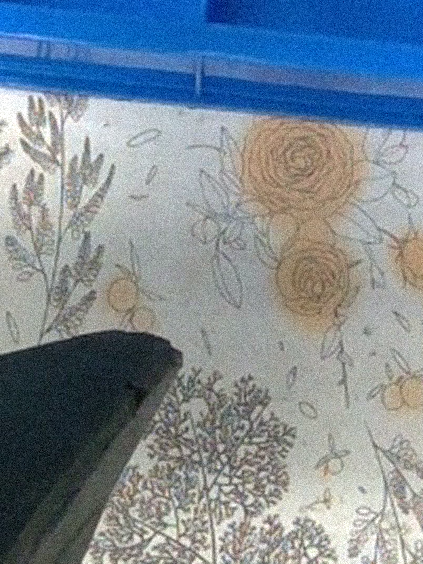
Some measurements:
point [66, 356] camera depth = 14.2 cm
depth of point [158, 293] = 32.7 cm
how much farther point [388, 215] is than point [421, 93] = 4.5 cm
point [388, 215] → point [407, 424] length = 7.2 cm
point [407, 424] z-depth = 32.7 cm
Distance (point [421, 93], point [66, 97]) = 12.8 cm
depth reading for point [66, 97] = 32.7 cm
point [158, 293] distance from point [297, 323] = 5.0 cm
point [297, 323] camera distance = 32.7 cm
